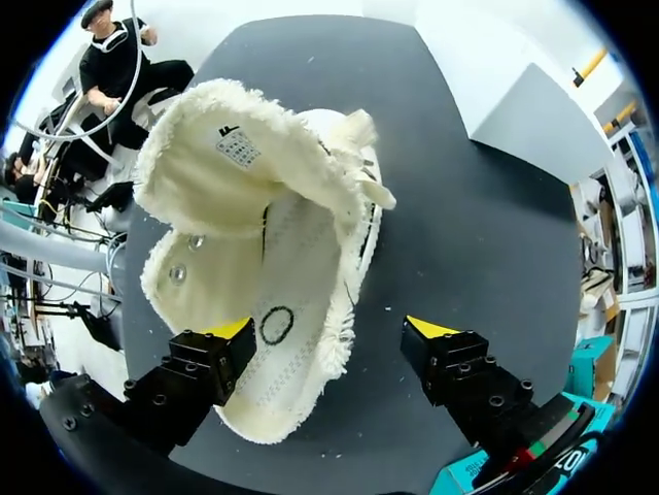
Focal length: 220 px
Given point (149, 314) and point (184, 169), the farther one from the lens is point (149, 314).
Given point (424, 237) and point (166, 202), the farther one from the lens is point (424, 237).
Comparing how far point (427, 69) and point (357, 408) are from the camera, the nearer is point (357, 408).
